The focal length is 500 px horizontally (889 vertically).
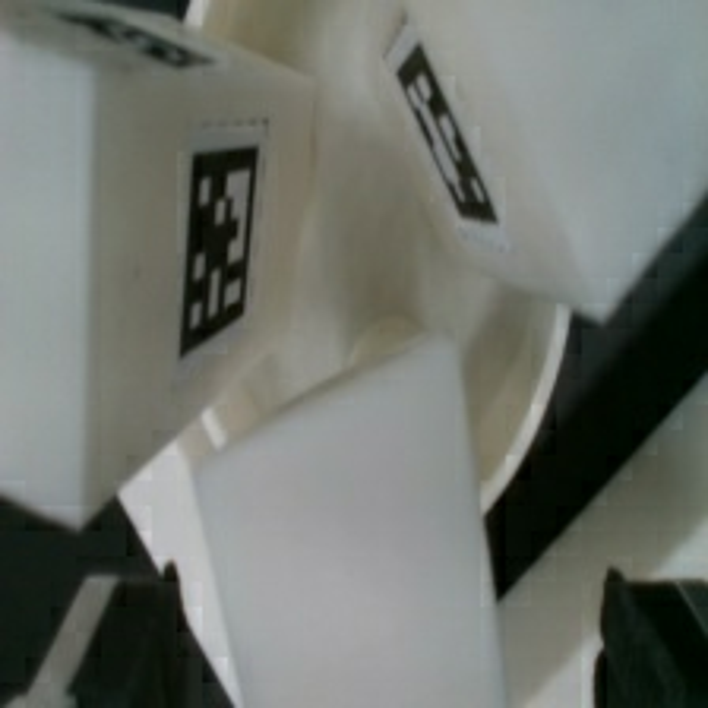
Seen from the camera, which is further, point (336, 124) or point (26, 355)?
point (336, 124)

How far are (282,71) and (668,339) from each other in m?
0.119

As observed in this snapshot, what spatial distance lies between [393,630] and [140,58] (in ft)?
0.184

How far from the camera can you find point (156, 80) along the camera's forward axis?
0.221 ft

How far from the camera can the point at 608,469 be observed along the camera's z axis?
15.5 centimetres

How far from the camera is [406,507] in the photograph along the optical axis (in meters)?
0.061

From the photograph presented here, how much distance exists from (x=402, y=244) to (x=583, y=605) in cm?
7.5

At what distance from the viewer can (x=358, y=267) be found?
14.5 centimetres

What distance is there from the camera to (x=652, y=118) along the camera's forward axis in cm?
5.3

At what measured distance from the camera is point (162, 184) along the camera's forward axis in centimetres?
7.2

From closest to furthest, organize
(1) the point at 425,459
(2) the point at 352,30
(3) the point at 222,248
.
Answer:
(1) the point at 425,459
(3) the point at 222,248
(2) the point at 352,30

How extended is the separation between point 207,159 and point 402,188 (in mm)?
70

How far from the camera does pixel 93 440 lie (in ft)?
0.220

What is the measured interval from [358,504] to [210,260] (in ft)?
0.137

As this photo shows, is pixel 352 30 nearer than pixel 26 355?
No

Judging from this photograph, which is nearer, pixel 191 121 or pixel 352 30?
pixel 191 121

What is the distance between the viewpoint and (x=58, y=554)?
7.19 inches

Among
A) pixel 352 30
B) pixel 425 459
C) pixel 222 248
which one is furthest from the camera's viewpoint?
pixel 352 30

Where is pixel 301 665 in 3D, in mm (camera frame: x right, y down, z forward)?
(-8, 24, 66)

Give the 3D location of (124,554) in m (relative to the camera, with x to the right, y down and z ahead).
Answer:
(-0.084, 0.042, 0.180)

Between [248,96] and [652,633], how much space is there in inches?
3.18

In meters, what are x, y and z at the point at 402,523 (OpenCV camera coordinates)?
(0.005, 0.012, 0.062)

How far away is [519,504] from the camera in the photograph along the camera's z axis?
16.1 centimetres
